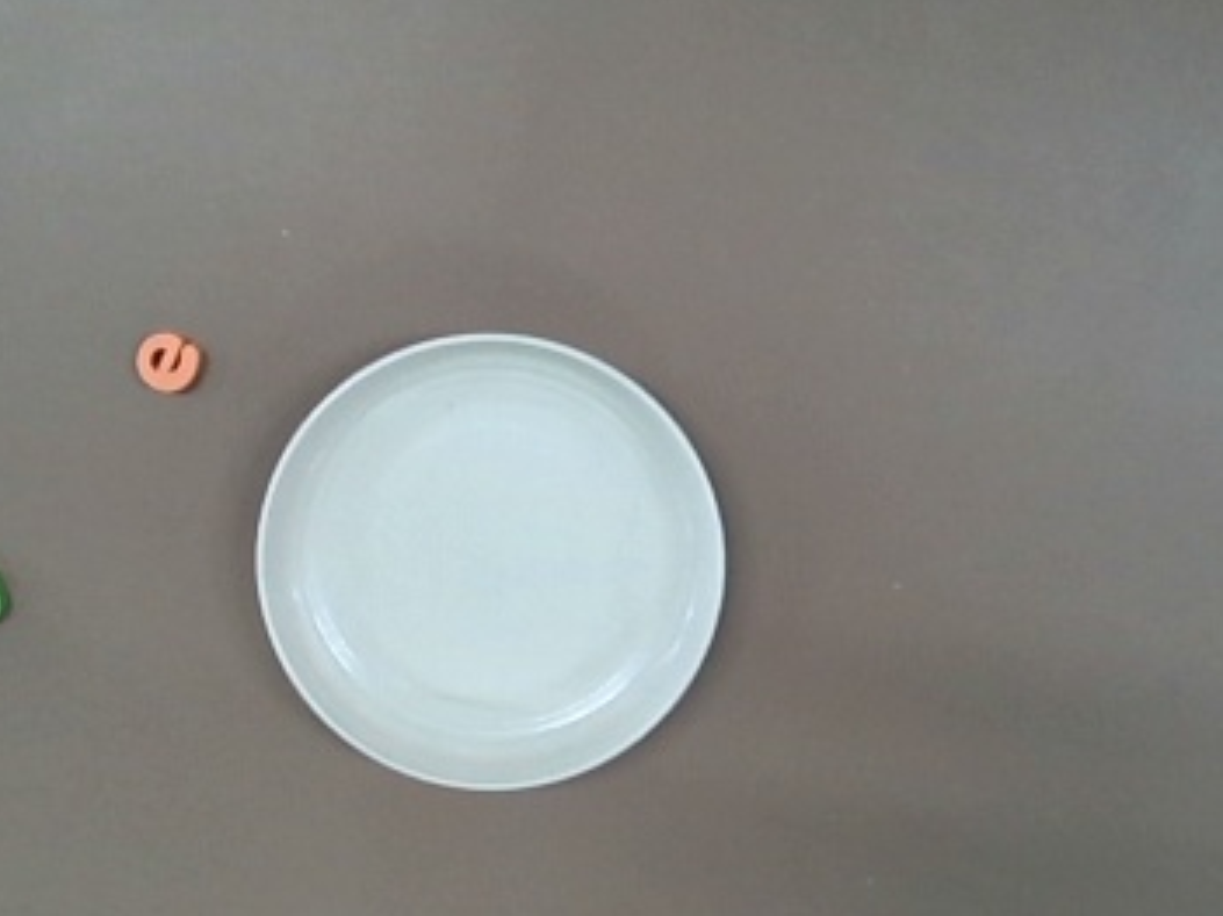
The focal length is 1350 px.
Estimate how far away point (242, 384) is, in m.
0.589
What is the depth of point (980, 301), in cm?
57.8
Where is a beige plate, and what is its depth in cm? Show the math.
Position in the image: (493, 559)
Edge pixels: (326, 397), (654, 725)
Size in the image = √((654 - 326)² + (725 - 397)²) = 464 px
Real size ≈ 20.0 cm
Depth = focal length · real size / size in the image = 1350 · 20.0 / 464 = 58.2 cm
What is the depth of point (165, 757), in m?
0.616
